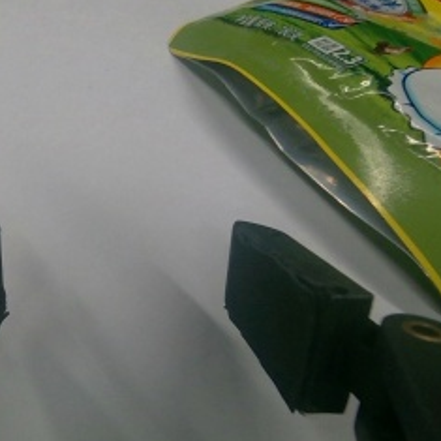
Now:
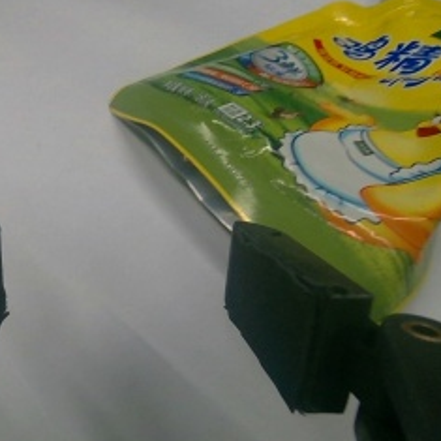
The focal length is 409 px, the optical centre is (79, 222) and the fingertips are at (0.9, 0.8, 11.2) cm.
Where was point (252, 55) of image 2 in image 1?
out of view
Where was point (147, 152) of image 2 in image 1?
[214, 96]
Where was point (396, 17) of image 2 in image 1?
out of view
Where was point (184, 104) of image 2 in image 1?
[265, 38]
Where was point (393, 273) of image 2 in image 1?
out of view
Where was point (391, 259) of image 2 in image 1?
out of view
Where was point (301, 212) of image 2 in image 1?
[417, 164]
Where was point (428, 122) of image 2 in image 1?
out of view
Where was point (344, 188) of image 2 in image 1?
out of view
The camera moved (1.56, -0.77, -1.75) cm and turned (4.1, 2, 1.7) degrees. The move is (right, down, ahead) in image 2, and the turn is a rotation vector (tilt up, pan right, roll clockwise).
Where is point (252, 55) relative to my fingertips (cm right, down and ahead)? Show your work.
Same point in image 1: out of view, so can't triangulate
Estimated depth ≈ 19.1 cm
Right of the camera ≈ 8.2 cm
Down from the camera ≈ -7.9 cm
From the fingertips = (right, down, depth) - fingertips = (8.2, -7.9, 19.1) - (0.9, 0.8, 11.2) = (7.3, -8.7, 7.9) cm
Would closing now pinch that exact spot? no
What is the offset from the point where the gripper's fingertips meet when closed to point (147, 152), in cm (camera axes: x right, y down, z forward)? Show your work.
Same point in image 1: (214, 96)
Lens distortion: small
Corrected for the turn = (214, 96) rotated by (-4.1, -2, -1.7) degrees = (193, 125)
Shift in x = 193 - 147 = 46 px
Pixels from centre = 193 - 79 = 114 px
Depth = (focal length · move right - pixels from centre · move ahead) / shift = (409 · 1.56 - 114 · (-1.75)) / 46 = (638.04 - (-199.5)) / 46 = 837.54 / 46 = 18.2 cm
Right of the camera = (x - centre x) · depth / focal length = (147 - 79) · 18.2 / 409 = 3.0 cm
Down from the camera = (y - centre y) · depth / focal length = (152 - 222) · 18.2 / 409 = -3.1 cm
From the fingertips = (right, down, depth) - fingertips = (3.0, -3.1, 18.2) - (0.9, 0.8, 11.2) = (2.1, -3.9, 7.0) cm
Would closing now pinch that exact spot? no
